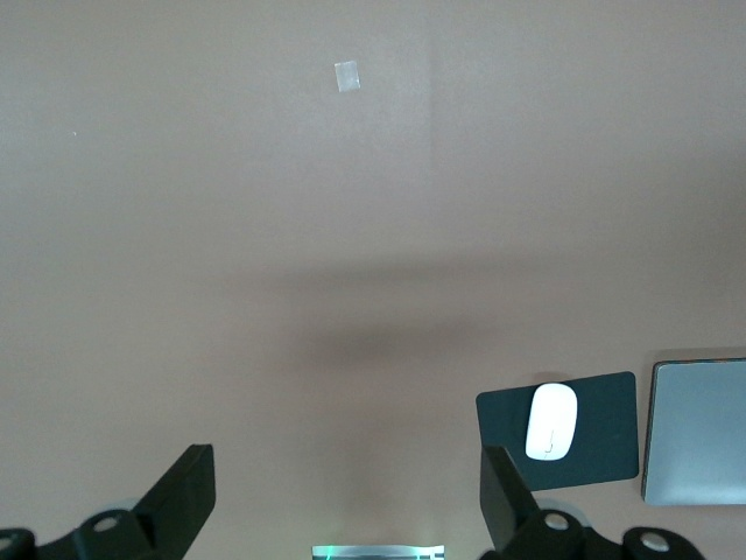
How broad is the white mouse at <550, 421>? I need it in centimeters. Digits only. 5.8
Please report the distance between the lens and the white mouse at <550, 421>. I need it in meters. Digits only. 0.580
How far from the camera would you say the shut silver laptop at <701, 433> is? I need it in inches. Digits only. 23.1
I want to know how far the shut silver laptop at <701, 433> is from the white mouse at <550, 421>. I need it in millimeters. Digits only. 203
